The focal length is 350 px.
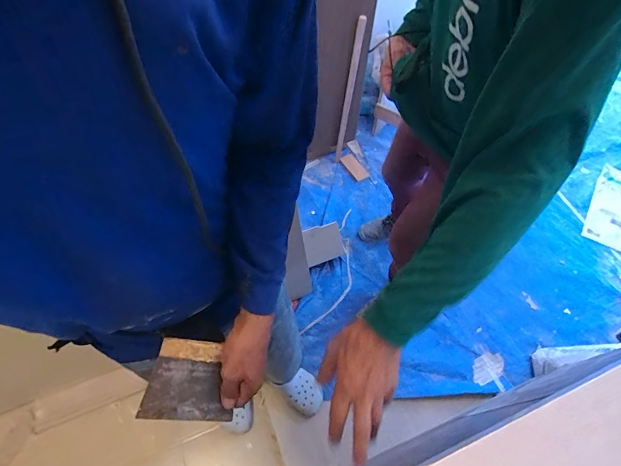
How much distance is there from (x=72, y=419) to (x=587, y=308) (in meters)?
2.07

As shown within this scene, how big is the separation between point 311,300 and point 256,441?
1.768ft

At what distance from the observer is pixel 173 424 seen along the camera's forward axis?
127.9 cm

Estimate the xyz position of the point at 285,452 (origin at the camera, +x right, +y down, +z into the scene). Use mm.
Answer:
(-84, 730, 1170)

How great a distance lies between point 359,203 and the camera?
5.720 feet

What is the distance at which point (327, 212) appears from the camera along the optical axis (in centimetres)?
167.0

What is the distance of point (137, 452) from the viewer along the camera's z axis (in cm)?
123.3

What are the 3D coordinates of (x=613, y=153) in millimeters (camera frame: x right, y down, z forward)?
(1887, -493, 2188)

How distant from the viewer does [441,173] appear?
0.75 metres

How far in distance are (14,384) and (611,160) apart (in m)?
3.29

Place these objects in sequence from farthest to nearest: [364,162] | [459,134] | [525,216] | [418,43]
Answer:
1. [364,162]
2. [418,43]
3. [459,134]
4. [525,216]

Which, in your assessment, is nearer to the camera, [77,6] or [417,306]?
[77,6]

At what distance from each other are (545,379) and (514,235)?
3.722 feet

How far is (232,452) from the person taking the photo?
120.6 cm

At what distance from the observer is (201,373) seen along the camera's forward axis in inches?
18.94

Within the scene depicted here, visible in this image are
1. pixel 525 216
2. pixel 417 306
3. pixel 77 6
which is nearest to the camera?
pixel 77 6

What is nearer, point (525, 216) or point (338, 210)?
point (525, 216)

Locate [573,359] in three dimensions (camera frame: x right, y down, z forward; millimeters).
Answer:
(909, 437, 1212)

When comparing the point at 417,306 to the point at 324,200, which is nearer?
the point at 417,306

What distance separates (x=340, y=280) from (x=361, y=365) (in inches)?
41.37

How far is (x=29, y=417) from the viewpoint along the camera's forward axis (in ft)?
3.99

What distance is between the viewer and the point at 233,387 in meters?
0.47

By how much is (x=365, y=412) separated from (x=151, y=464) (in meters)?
1.13
